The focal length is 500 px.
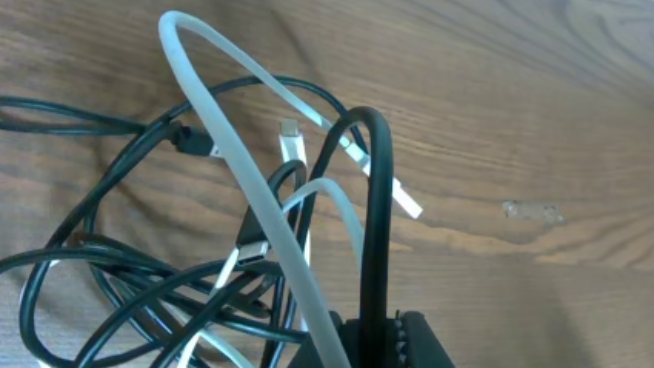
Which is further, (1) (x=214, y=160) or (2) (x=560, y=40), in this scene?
(2) (x=560, y=40)

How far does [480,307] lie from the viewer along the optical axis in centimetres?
41.4

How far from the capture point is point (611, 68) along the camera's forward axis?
0.540 meters

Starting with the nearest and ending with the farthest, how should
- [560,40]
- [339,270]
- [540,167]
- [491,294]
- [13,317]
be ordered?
[13,317], [339,270], [491,294], [540,167], [560,40]

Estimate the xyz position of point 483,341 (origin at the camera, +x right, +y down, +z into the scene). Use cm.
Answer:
(13.2, 13.1, 41.2)

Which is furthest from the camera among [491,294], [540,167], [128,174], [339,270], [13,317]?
[540,167]

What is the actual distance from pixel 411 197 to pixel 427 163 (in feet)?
0.109

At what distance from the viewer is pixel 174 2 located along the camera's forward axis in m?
0.327

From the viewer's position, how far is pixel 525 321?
1.427 feet

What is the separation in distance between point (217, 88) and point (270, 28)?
0.204 feet

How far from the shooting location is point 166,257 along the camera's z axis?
0.310 metres

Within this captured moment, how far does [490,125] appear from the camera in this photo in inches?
17.39

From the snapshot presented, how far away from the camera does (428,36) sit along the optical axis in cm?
42.1

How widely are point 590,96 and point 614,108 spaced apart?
45 mm

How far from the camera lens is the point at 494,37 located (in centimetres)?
45.8

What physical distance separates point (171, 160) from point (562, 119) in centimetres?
38.1

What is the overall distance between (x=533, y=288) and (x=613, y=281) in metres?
0.123

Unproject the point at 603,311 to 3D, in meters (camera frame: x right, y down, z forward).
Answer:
(0.281, 0.130, 0.486)

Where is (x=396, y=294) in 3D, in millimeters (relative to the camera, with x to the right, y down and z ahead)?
(53, 83, 378)

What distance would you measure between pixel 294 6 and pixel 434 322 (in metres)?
0.264

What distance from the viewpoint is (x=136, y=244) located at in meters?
0.303

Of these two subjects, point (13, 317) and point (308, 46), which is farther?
point (308, 46)

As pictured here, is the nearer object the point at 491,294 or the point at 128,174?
the point at 128,174
